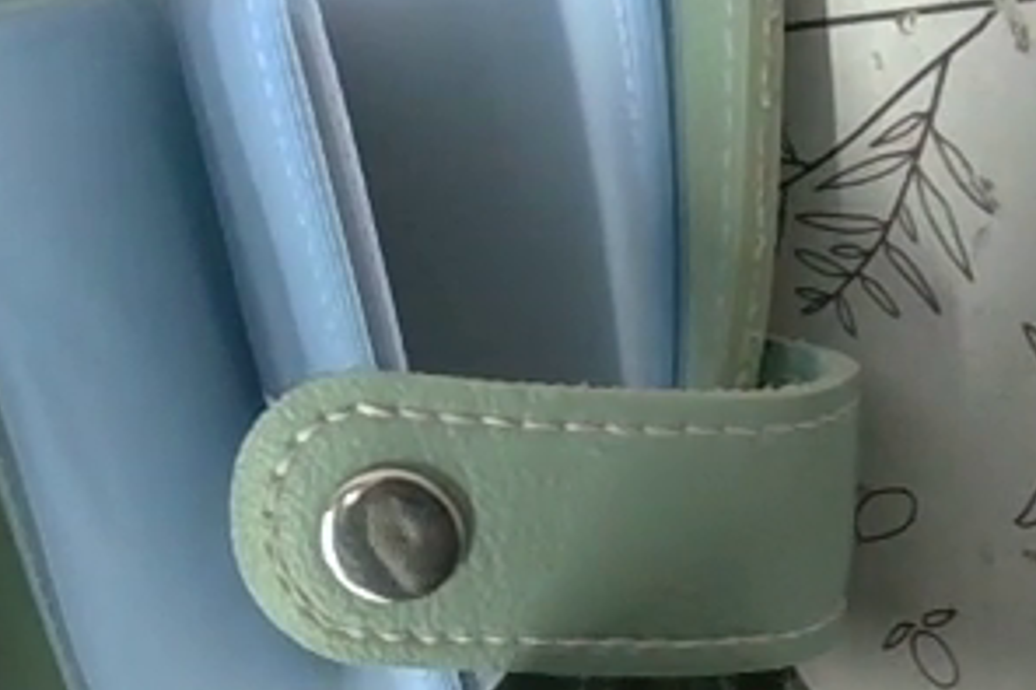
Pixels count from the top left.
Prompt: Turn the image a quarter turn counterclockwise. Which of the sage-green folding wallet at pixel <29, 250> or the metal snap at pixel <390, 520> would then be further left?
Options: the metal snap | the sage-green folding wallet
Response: the sage-green folding wallet

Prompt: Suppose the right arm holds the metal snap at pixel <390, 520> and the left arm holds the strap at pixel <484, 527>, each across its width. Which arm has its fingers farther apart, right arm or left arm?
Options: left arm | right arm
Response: left arm

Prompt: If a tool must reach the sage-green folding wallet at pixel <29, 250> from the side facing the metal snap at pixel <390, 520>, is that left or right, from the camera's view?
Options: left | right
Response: right

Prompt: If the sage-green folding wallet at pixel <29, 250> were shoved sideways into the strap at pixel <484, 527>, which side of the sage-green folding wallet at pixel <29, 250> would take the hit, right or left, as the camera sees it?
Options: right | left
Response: right

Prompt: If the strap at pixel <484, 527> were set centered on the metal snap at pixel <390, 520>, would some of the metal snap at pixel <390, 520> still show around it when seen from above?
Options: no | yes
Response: no

